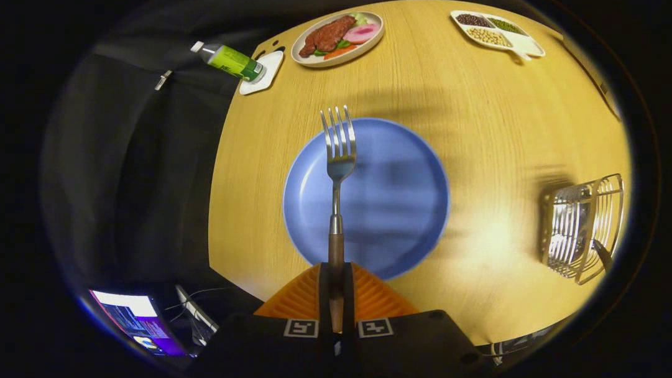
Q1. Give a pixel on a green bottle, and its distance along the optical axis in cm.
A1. (229, 60), 30.3 centimeters

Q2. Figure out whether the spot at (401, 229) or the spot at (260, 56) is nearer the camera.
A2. the spot at (401, 229)

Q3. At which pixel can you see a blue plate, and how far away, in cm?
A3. (395, 197), 21.3 centimeters

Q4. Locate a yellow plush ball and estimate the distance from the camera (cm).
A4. There isn't a yellow plush ball in this view.

